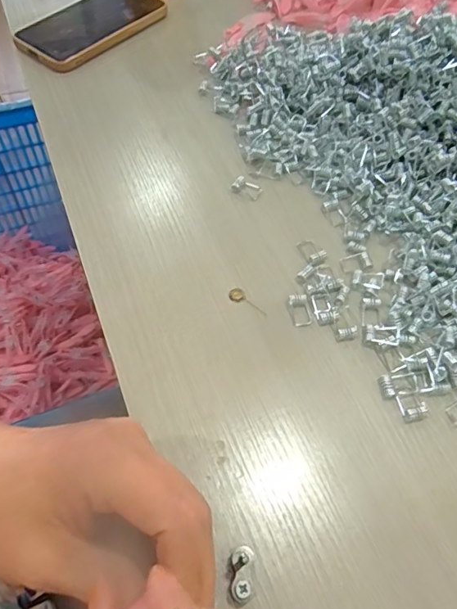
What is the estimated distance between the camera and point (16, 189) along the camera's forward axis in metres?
1.072

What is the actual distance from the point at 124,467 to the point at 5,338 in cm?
82.9

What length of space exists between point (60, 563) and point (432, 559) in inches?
7.80

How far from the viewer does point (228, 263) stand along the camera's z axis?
0.352m

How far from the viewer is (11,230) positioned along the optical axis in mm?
1137

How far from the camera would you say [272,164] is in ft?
1.330

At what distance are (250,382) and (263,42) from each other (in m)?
0.356

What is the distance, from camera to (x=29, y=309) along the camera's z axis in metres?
0.934

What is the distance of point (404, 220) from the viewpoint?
37.3 centimetres

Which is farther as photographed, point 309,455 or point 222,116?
point 222,116

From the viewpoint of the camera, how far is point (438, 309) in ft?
1.106

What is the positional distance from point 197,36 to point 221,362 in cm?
38.0

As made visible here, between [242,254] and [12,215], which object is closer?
[242,254]

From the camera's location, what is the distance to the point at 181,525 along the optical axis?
0.175 meters

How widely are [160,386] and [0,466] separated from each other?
0.118 metres

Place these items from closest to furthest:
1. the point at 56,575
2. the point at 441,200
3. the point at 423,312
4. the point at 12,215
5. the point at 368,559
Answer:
the point at 56,575
the point at 368,559
the point at 423,312
the point at 441,200
the point at 12,215

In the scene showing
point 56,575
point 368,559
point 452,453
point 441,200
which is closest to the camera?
point 56,575

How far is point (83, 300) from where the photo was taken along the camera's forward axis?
0.958m

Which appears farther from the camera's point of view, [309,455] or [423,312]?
[423,312]

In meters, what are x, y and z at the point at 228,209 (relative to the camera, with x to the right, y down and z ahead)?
(0.000, -0.077, 0.383)

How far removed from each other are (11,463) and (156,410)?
10.8 cm

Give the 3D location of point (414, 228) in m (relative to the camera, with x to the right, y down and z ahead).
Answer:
(0.146, -0.060, 0.368)

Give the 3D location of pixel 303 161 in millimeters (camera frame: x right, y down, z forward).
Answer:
(65, -124, 404)
